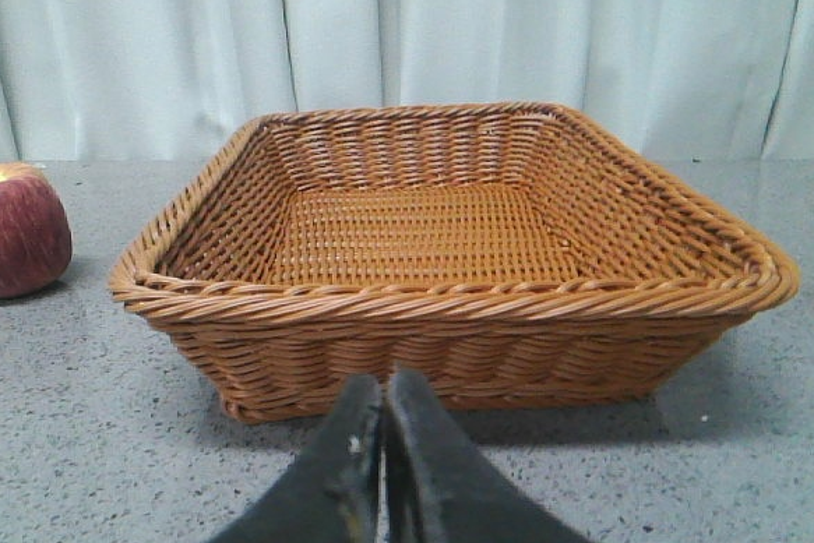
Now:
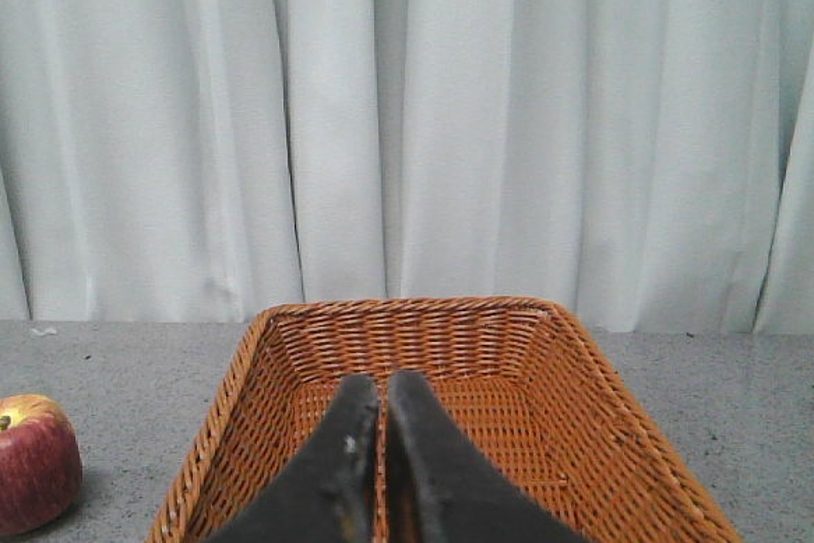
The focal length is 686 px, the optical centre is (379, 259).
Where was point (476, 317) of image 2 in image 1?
[478, 123]
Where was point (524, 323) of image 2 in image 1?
[527, 127]
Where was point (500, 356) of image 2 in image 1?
[502, 164]
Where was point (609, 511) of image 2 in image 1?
[614, 253]
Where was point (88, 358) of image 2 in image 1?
[79, 184]
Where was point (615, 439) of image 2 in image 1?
[621, 191]
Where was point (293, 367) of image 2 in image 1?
[289, 174]
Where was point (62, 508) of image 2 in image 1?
[53, 276]
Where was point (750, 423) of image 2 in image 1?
[758, 218]
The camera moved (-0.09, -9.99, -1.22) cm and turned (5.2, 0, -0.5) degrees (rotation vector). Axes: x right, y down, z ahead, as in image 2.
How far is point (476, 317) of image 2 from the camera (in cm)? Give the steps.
Same point in image 1: (478, 123)
Lens distortion: small
Corrected for the turn = (478, 123) rotated by (-5.2, 0, 0.5) degrees = (478, 188)
Parallax in y = 188 - 317 = -129 px
Pixels from centre = 188 - 259 = -71 px
Depth = (focal length * move down - pixels from centre * move ahead) / parallax = (686 * (-9.99) - (-71) * (-1.22)) / (-129) = (-6853.14 - 86.62) / (-129) = -6939.76 / (-129) = 53.8 cm
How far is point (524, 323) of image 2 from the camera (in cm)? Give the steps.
Same point in image 1: (527, 127)
Lens distortion: small
Corrected for the turn = (527, 127) rotated by (-5.2, 0, 0.5) degrees = (526, 192)
Parallax in y = 192 - 323 = -131 px
Pixels from centre = 192 - 259 = -67 px
Depth = (focal length * move down - pixels from centre * move ahead) / parallax = (686 * (-9.99) - (-67) * (-1.22)) / (-131) = (-6853.14 - 81.74) / (-131) = -6934.88 / (-131) = 52.9 cm
